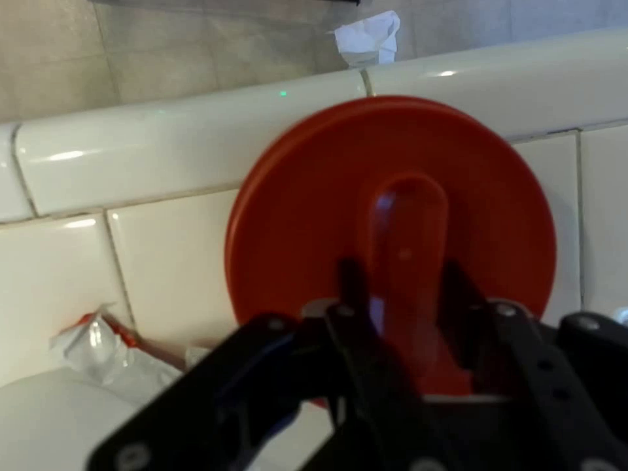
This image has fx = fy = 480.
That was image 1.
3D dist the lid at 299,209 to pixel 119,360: 0.129 metres
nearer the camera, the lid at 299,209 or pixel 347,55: the lid at 299,209
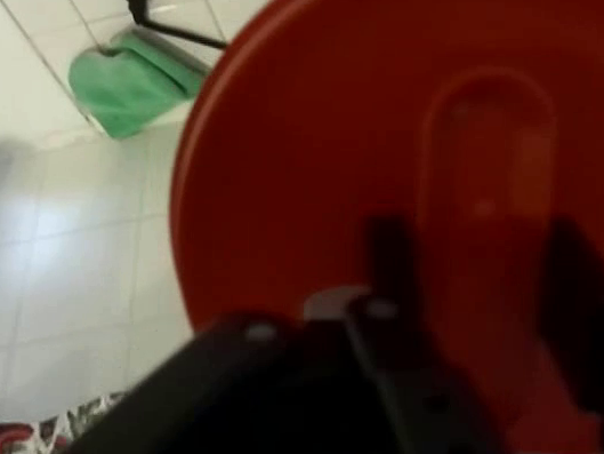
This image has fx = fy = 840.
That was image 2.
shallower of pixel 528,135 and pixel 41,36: pixel 528,135
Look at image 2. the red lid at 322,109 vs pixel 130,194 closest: the red lid at 322,109
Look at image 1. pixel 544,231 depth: 0.169 metres
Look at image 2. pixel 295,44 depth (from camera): 0.148 metres
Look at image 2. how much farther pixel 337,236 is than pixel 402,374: 0.057 metres
